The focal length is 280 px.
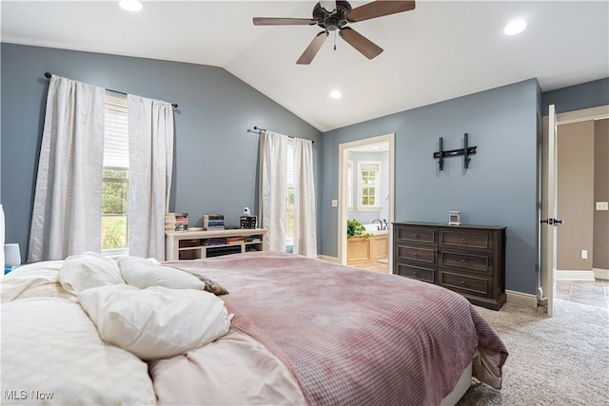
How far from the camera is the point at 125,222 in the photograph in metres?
3.37

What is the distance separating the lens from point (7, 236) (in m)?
2.69

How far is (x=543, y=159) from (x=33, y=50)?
18.3 feet

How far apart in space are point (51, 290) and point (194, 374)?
0.83 m

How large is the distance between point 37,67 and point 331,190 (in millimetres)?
4255

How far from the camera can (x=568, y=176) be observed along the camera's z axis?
15.0 feet

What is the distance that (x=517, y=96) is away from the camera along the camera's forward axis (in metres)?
3.26

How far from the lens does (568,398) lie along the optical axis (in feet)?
5.59

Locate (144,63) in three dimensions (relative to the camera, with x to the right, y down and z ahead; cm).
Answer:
(-195, -170, 345)

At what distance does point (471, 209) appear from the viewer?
3.61 meters

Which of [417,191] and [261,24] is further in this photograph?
[417,191]

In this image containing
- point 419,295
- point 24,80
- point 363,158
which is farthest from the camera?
point 363,158

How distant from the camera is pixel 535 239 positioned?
10.3 ft

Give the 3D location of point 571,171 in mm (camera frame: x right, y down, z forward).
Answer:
(4276, -503, 4547)

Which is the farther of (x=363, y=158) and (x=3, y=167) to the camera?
(x=363, y=158)

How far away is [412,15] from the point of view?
2.71 m

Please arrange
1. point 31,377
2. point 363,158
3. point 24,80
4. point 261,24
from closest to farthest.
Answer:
point 31,377 → point 261,24 → point 24,80 → point 363,158

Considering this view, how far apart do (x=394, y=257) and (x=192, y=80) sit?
3679 mm

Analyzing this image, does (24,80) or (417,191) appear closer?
(24,80)

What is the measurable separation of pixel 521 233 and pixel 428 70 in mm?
2172

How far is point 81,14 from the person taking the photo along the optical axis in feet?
8.16

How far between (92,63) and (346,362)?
3.87m

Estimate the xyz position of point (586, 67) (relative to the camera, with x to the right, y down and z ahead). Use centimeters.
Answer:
(290, -140, 291)
